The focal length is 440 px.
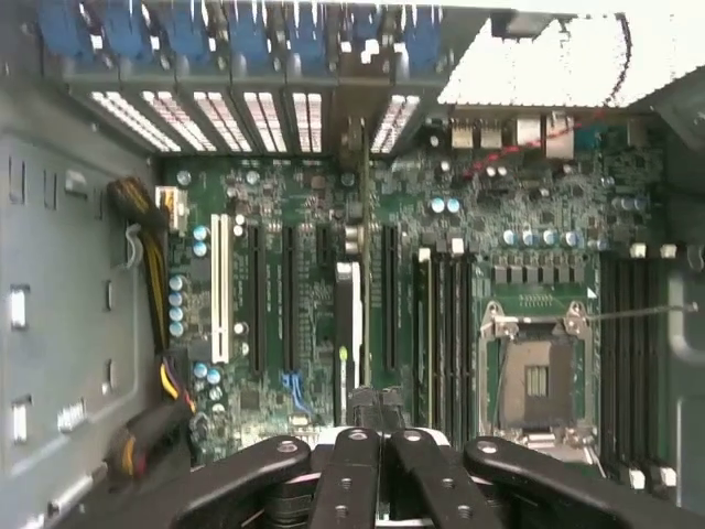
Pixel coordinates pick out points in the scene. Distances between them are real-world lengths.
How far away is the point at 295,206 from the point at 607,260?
0.672 ft

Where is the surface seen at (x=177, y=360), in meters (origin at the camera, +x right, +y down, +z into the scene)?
(-0.100, 0.052, 0.249)

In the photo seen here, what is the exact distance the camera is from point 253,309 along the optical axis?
265 millimetres

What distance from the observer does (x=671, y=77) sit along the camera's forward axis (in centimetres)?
20.9

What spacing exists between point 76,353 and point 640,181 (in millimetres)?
338

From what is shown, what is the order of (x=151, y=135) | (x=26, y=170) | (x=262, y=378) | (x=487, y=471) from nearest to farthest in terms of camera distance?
1. (x=487, y=471)
2. (x=26, y=170)
3. (x=151, y=135)
4. (x=262, y=378)

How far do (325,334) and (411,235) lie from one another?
8.2 cm

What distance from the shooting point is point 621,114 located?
25.3cm

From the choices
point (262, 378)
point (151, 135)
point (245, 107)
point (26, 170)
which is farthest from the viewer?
point (262, 378)

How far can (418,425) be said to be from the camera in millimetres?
270

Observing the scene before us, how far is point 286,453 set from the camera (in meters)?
0.099

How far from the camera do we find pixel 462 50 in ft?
0.582

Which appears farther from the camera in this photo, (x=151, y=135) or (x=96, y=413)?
(x=151, y=135)

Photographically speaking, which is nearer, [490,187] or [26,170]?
[26,170]

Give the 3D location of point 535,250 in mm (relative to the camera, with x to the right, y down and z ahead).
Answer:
(119, -12, 279)

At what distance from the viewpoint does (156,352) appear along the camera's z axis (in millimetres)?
256

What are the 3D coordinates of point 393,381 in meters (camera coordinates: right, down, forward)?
(0.027, 0.070, 0.271)

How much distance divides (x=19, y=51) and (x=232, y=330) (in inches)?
6.54

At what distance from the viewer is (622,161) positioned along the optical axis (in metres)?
0.284

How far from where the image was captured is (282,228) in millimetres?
265

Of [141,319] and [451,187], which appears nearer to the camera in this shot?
[141,319]

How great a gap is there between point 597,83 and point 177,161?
0.772ft

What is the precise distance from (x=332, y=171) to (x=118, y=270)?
0.133 meters
